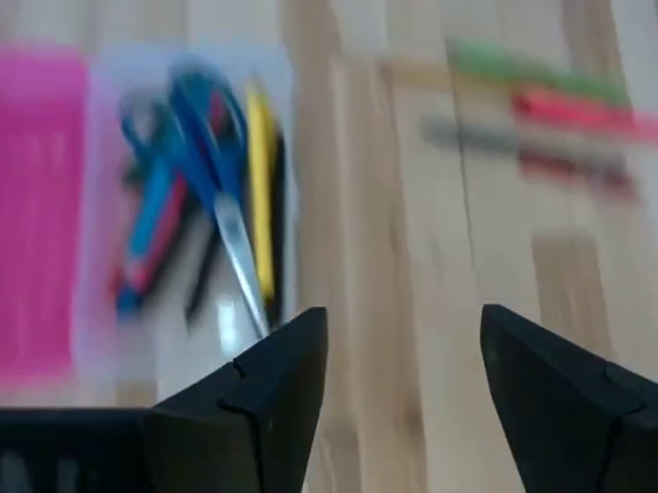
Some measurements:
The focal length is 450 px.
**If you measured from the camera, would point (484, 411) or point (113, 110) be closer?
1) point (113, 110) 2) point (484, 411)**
2) point (484, 411)

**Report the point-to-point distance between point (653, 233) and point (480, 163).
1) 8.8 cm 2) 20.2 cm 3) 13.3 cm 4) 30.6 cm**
3) 13.3 cm

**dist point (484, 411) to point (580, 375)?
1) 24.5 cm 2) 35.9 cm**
1) 24.5 cm

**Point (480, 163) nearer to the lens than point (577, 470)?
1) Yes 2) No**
2) No

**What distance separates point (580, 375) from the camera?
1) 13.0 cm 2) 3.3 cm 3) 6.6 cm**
3) 6.6 cm

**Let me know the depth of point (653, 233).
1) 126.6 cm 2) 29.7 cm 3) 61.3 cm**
2) 29.7 cm

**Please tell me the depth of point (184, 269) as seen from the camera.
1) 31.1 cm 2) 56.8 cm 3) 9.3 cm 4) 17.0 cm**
1) 31.1 cm

